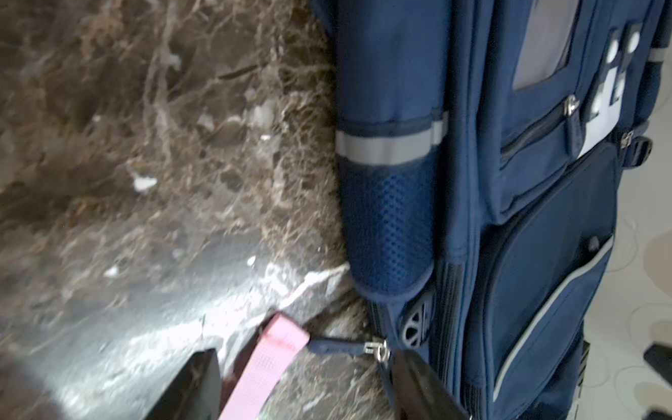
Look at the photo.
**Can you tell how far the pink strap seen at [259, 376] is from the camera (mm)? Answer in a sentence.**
Measured from the camera, the pink strap seen at [259, 376] is 170 mm away.

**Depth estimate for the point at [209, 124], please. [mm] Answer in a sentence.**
The camera is separated from the point at [209, 124] by 122 mm.

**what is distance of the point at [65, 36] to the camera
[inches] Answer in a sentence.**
Seen from the camera, the point at [65, 36] lies at a depth of 3.5 in.

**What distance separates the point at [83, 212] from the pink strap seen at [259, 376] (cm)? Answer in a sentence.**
The distance from the point at [83, 212] to the pink strap seen at [259, 376] is 10.9 cm.

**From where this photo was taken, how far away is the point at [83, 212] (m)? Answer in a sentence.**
The estimated depth of the point at [83, 212] from the camera is 0.103 m.

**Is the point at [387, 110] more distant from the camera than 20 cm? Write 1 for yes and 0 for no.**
0

